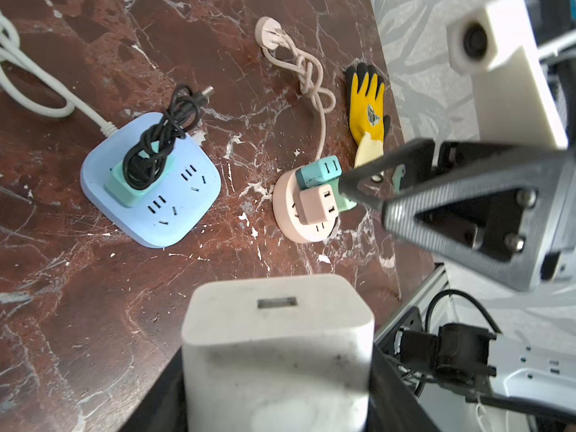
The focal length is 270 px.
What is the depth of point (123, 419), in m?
0.217
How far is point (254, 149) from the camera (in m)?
0.354
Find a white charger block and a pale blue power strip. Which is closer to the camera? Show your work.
White charger block: pixel (278, 337), depth ≈ 6.7 cm
Pale blue power strip: pixel (160, 220), depth ≈ 23.2 cm
Depths: 6.7 < 23.2
Closer to the camera: white charger block
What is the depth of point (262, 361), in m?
0.067
